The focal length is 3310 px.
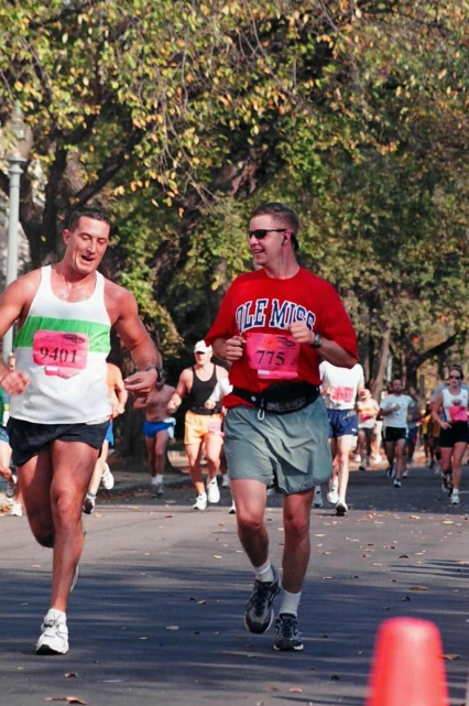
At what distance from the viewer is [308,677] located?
13.5 metres

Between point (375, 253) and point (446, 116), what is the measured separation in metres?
19.9

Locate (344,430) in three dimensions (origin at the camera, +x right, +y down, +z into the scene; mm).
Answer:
(1292, 909, 39069)

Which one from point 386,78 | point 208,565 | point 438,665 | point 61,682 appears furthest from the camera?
point 386,78

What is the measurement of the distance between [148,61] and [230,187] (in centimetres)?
1994

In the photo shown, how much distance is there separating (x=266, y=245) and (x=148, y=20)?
22.9 m

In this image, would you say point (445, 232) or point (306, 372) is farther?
point (445, 232)

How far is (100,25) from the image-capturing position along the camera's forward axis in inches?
1450

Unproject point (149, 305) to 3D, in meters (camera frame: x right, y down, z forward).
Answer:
(-1.47, -0.81, 56.87)

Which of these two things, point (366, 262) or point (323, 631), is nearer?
point (323, 631)

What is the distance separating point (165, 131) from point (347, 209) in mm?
26137

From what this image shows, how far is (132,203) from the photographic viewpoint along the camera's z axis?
64.6 m

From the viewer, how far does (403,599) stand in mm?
19725

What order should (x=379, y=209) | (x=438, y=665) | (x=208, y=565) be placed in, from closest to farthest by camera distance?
(x=438, y=665)
(x=208, y=565)
(x=379, y=209)

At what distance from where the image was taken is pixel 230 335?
52.8 feet

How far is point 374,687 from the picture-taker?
592 centimetres

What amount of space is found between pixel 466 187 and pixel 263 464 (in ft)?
171

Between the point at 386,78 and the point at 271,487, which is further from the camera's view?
the point at 386,78

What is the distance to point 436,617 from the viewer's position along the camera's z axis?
59.2ft

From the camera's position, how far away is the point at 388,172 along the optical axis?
203ft

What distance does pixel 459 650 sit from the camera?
1534cm

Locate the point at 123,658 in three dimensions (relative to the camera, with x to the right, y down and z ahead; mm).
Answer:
(-481, 1326, 14391)

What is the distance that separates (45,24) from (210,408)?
5114mm
